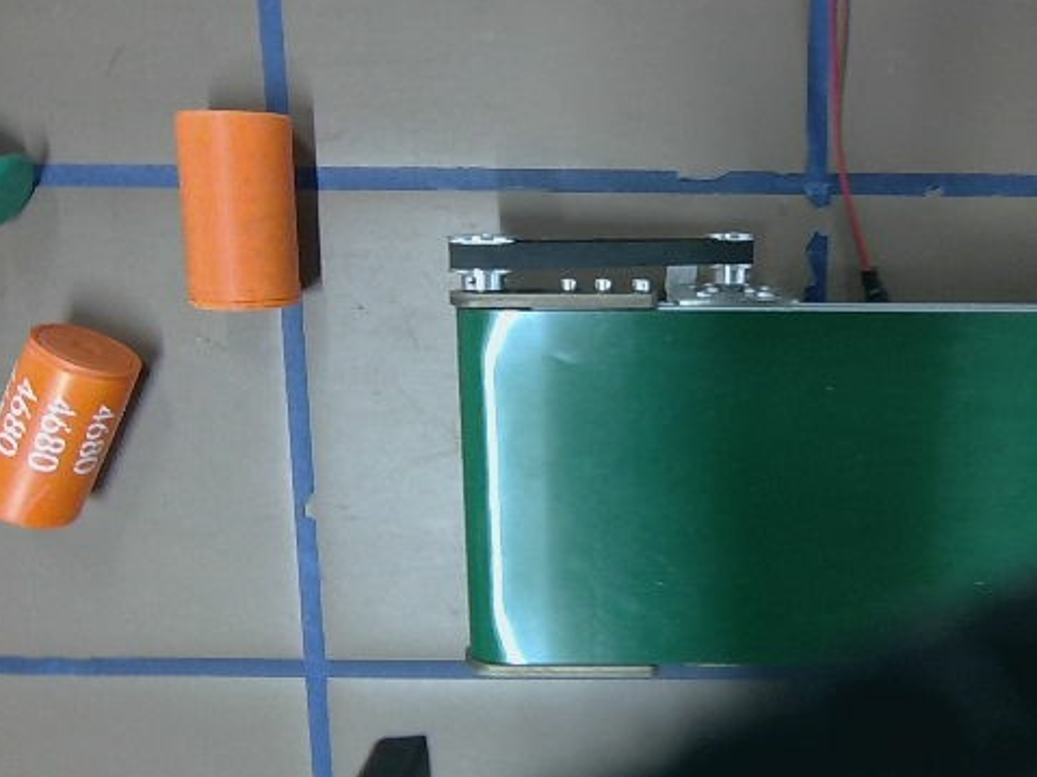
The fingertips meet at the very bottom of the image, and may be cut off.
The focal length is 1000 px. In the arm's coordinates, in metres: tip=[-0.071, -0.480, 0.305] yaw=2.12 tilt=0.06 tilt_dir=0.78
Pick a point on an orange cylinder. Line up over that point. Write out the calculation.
Orange cylinder: at (74, 377)
Going straight down, the gripper lands at: (677, 432)
Gap right in the picture ≈ -0.256 m
Gap up in the picture ≈ 0.023 m
Picture right, in the arm's axes = (cos(yaw), sin(yaw)) = (cos(2.12), sin(2.12)) = (-0.522, 0.853)
Picture up, in the arm's axes = (-sin(yaw), cos(yaw)) = (-0.853, -0.522)
Move = gap right × picture right + gap up × picture up = -0.256 × (-0.522, 0.853) + 0.023 × (-0.853, -0.522) = (0.114, -0.230) m
New position = tip + move = (-0.071, -0.480) + (0.114, -0.230) = (0.043, -0.710) m
Length of the move = √(0.114² + (-0.230)²) = 0.257 m
Lined up already (within 0.02 m)? 0.257 ≥ 0.02, so no
